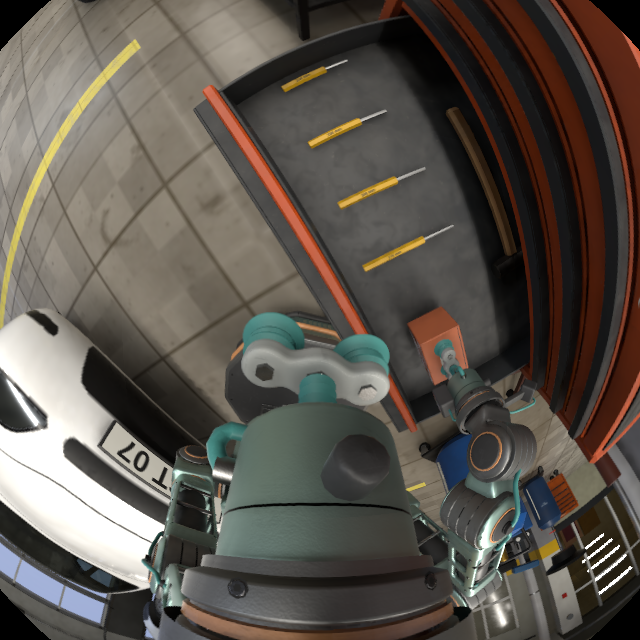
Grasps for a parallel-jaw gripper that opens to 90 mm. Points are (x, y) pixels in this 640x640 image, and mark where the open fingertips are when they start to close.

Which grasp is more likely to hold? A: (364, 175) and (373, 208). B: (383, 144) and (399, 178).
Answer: A

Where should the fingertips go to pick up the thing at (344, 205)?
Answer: [[377, 174], [388, 196]]

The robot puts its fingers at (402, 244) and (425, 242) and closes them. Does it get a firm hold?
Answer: No

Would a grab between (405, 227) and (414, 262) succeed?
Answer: Yes

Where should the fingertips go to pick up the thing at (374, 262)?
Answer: [[406, 235], [414, 255]]

